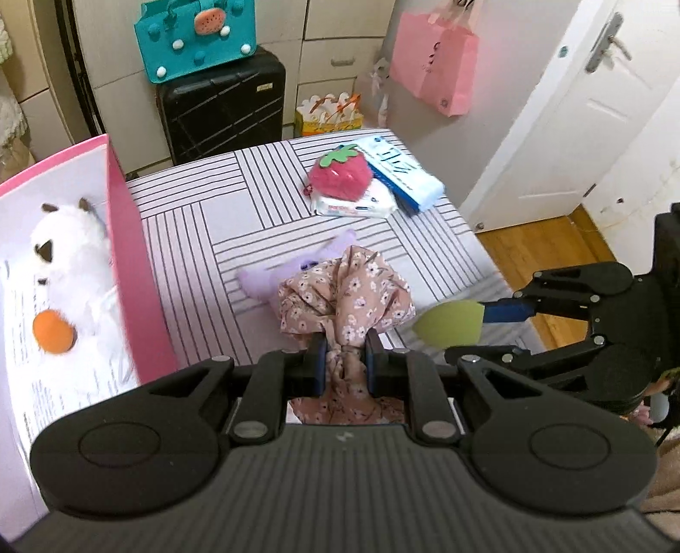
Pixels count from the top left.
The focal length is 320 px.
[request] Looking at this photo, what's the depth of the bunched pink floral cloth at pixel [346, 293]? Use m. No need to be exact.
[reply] About 0.14 m.
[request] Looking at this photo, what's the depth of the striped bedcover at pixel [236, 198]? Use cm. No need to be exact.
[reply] The depth is 31 cm.
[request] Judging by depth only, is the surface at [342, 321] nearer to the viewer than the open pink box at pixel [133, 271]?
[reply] Yes
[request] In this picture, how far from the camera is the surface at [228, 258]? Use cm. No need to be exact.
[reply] Around 28 cm.
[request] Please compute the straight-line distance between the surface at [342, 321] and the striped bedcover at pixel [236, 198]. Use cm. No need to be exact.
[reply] My estimate is 23 cm.
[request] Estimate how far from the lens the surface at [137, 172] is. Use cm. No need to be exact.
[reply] Approximately 92 cm.
